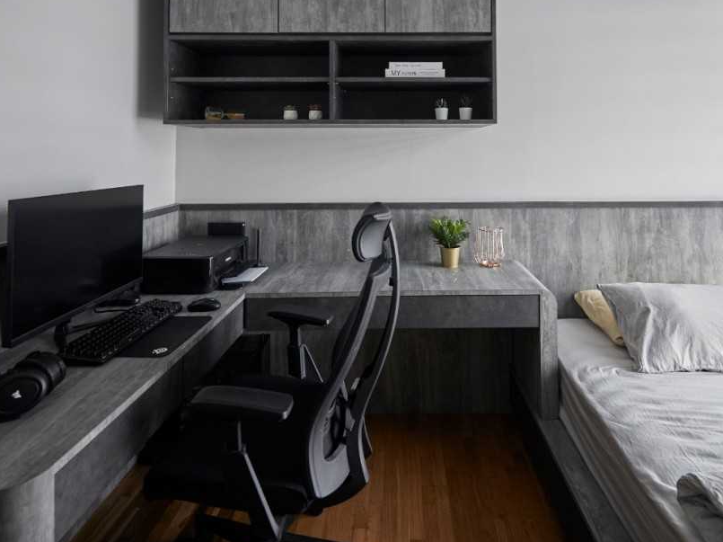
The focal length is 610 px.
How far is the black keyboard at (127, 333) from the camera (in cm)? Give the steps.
Endpoints: (64, 363), (178, 303)
Actual size ≈ 37.6 cm
Size in pixels = sqrt((178 - 64)^2 + (363 - 303)^2) = 129 px
Depth = focal length * actual size / size in pixels = 610 * 37.6 / 129 = 177.8 cm
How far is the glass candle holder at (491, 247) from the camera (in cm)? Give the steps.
Endpoints: (489, 226), (489, 268)
Actual size ≈ 20.9 cm
Size in pixels = 268 - 226 = 42 px
Depth = focal length * actual size / size in pixels = 610 * 20.9 / 42 = 303.5 cm
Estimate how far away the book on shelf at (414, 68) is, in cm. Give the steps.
Endpoints: (385, 70), (444, 70)
Actual size ≈ 27.6 cm
Size in pixels = 444 - 385 = 59 px
Depth = focal length * actual size / size in pixels = 610 * 27.6 / 59 = 285.4 cm
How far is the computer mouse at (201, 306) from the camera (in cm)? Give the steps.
Endpoints: (187, 305), (221, 305)
Actual size ≈ 11.8 cm
Size in pixels = 221 - 187 = 34 px
Depth = focal length * actual size / size in pixels = 610 * 11.8 / 34 = 211.7 cm
